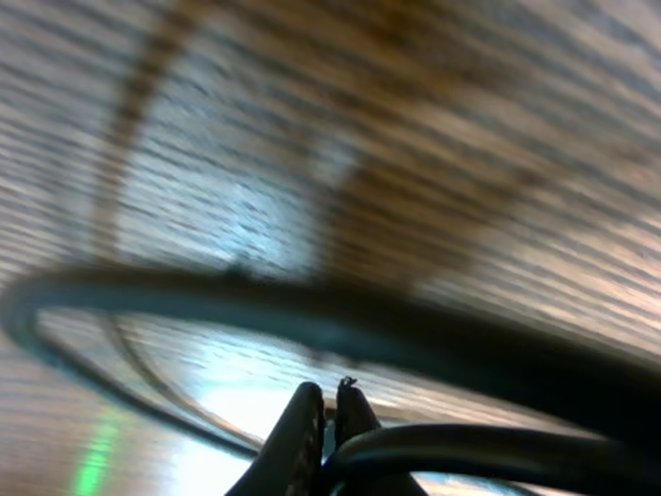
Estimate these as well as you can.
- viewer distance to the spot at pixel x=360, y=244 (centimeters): 7.3
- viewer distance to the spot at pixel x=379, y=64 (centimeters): 5.2
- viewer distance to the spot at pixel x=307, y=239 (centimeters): 7.3
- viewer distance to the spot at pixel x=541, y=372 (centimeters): 9.7
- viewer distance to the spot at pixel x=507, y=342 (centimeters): 9.0
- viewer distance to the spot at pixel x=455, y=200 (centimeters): 6.6
